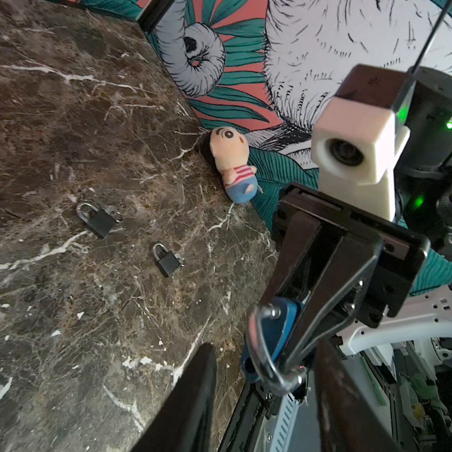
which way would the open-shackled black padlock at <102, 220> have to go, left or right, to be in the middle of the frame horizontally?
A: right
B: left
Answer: A
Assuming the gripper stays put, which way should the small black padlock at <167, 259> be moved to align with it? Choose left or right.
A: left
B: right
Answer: B
